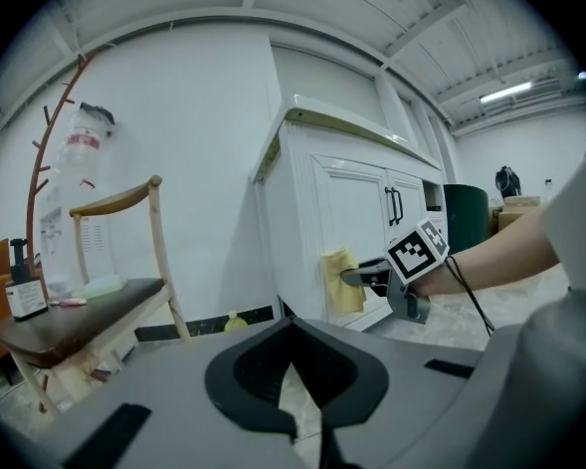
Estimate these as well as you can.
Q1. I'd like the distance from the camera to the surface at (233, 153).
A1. 726 mm or so.

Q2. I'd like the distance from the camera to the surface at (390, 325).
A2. 555 mm or so.

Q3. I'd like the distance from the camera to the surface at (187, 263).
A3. 635 mm or so.

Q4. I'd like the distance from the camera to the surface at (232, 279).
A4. 705 mm or so.

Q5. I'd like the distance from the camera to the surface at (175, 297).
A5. 305 mm or so.

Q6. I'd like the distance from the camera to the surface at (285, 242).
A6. 453 mm or so.

